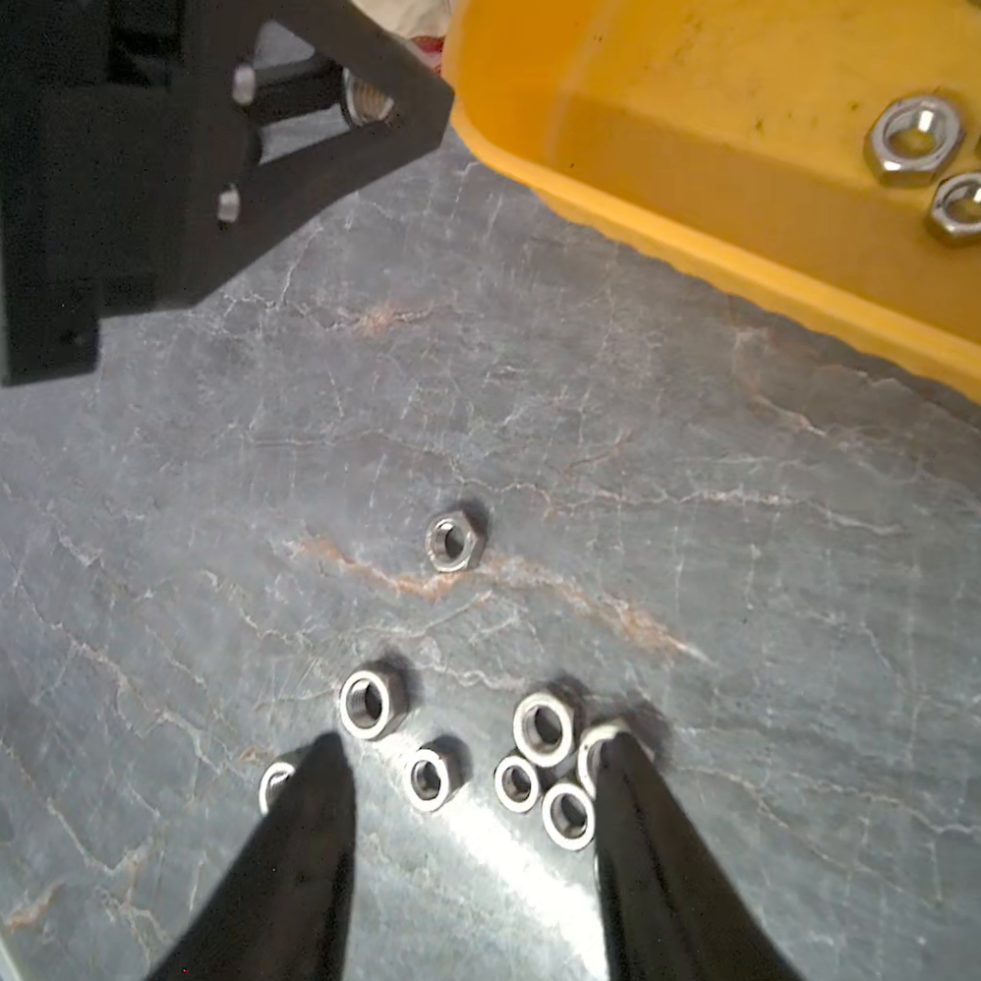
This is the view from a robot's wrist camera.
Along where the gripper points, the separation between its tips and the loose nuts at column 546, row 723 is 98 millimetres.
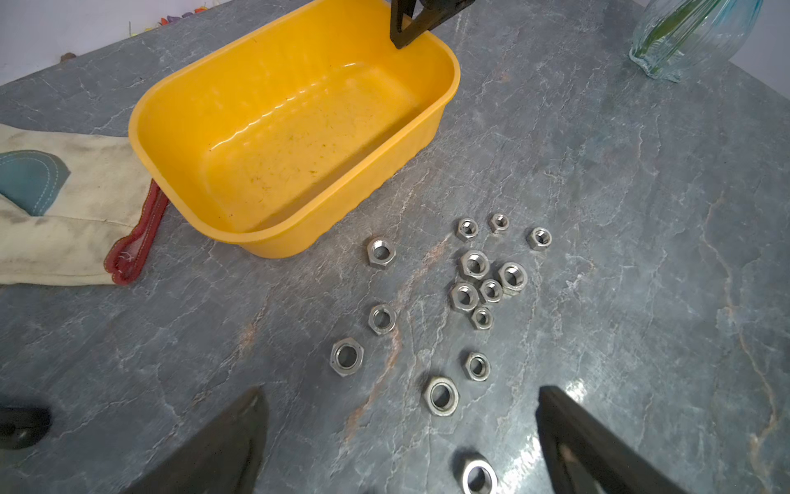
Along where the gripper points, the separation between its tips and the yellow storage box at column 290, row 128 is 244 millimetres.
